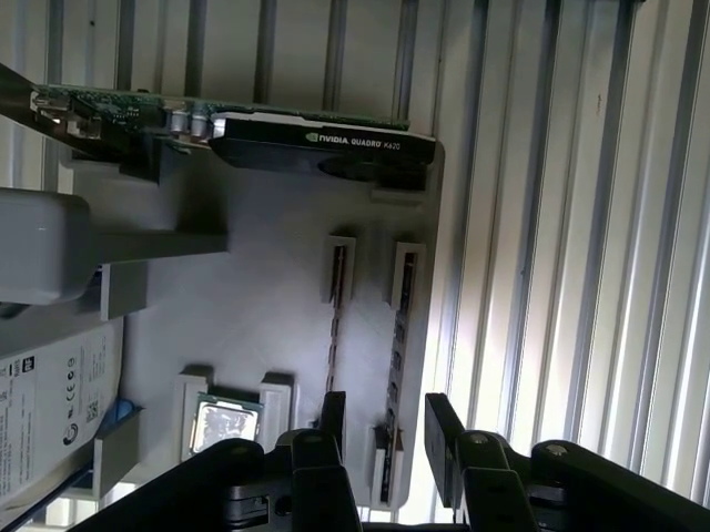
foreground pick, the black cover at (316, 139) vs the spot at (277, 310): The black cover at (316, 139)
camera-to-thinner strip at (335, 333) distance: 0.24 m
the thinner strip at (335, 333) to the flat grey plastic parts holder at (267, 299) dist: 0.04 m
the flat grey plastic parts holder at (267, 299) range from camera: 0.25 m
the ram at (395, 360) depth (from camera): 0.25 m
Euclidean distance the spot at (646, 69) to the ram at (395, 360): 0.21 m
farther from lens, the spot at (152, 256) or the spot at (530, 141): The spot at (530, 141)
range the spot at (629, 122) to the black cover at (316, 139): 0.19 m
